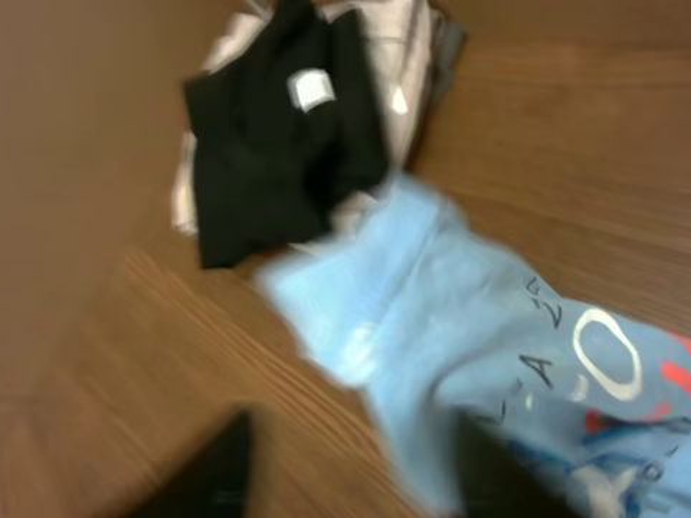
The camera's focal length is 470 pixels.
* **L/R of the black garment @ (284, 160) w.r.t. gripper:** left
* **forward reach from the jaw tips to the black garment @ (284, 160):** 31 centimeters
